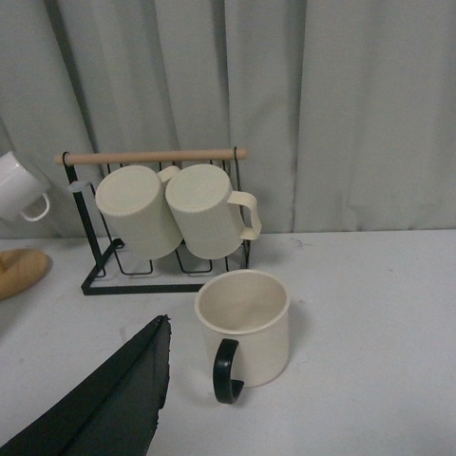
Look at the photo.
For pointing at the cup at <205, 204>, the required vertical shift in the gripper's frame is down.
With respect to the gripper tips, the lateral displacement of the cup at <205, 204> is 89 mm to the left.
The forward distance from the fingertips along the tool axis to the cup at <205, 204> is 300 mm.
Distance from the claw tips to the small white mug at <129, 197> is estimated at 371 mm.
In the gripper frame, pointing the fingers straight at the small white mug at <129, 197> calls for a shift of 176 mm to the left and 107 mm down.
